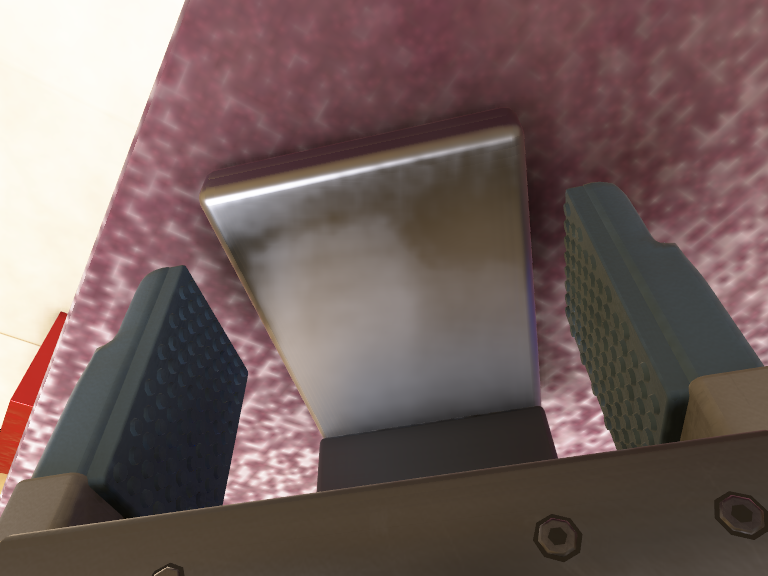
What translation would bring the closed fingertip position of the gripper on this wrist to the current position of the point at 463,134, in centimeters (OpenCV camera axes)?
(1.5, -3.2, -1.7)

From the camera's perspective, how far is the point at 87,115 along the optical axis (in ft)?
2.85

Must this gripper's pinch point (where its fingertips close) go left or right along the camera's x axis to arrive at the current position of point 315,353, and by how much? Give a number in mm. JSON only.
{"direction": "left", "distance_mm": 19}

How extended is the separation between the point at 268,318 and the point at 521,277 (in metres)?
0.06

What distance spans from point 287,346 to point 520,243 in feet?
0.22

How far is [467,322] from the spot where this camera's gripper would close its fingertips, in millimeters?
27

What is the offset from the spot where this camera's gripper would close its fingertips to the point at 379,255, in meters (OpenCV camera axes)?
(-0.002, -0.008, 0.000)

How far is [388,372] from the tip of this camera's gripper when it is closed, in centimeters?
3.6

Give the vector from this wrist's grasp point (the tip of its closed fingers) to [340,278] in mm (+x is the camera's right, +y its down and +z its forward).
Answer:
(-11, -3, 5)

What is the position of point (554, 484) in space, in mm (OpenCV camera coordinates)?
(19, 21, 62)

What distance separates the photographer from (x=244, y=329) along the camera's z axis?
0.16 meters

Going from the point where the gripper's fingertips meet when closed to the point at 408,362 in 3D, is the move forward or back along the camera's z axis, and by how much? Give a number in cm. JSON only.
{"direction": "forward", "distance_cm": 2.6}

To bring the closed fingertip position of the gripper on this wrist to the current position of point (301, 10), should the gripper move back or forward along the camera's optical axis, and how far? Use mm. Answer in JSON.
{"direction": "back", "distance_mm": 24}

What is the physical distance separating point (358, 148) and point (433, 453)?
0.09 m

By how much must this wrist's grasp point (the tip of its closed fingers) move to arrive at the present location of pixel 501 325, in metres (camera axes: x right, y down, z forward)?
(0.030, 0.009, 0.017)

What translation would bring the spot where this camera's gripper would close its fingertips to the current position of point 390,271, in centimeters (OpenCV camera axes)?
(0.1, -0.5, 0.3)

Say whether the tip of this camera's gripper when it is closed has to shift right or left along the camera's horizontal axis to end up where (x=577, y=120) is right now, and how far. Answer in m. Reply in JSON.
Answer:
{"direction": "right", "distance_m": 0.041}

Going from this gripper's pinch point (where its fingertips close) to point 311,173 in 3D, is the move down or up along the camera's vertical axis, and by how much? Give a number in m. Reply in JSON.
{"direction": "up", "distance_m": 0.025}

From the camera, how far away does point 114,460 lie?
8.9cm

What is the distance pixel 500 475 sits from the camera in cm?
6.4
